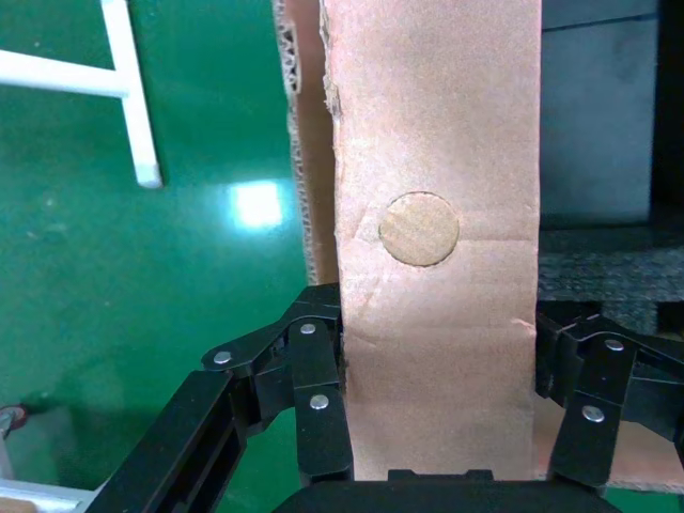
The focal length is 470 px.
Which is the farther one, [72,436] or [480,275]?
[72,436]

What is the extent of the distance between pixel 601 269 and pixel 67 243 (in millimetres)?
1608

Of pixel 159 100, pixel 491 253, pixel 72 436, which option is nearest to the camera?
pixel 491 253

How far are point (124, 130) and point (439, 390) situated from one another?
1.439 m

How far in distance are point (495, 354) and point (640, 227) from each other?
33.5 cm

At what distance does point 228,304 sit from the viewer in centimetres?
141.4

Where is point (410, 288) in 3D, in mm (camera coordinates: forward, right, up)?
(127, 19, -9)

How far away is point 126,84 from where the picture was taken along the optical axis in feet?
4.280

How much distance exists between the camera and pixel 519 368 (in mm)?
127

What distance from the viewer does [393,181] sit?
0.122 m

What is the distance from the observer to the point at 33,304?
1.662 m

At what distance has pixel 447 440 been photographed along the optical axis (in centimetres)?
13.5

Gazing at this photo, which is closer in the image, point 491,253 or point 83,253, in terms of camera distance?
point 491,253

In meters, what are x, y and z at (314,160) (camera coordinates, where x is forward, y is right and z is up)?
(0.240, -0.013, 0.049)

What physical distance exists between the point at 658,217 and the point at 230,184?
1092mm

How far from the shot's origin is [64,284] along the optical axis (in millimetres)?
1591

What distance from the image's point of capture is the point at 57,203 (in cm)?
150.8

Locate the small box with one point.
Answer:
[436,160]
